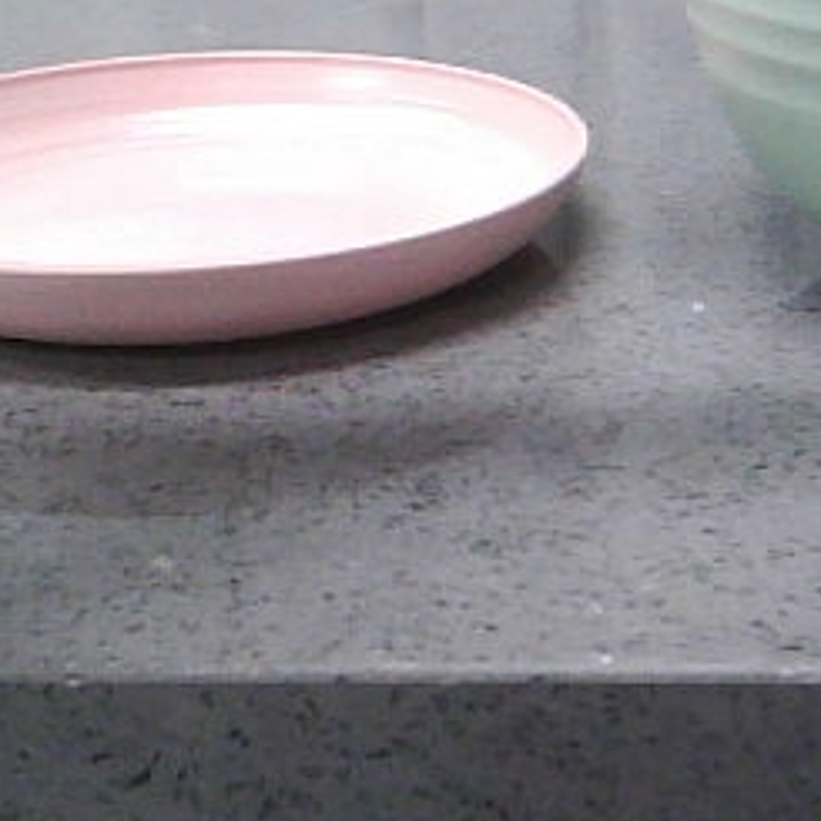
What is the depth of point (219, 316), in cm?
34.0
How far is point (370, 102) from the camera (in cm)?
50.3
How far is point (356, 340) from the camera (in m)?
0.37
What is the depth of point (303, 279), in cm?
34.0
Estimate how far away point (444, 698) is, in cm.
25.2
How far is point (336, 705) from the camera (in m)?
0.25
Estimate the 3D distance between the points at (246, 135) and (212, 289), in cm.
18.2
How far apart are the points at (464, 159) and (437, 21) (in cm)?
39.0
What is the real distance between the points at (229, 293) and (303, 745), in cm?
11.5
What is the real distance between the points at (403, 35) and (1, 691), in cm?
64.7
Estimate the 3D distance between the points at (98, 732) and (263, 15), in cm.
65.2
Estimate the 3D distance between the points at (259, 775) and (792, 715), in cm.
8.3
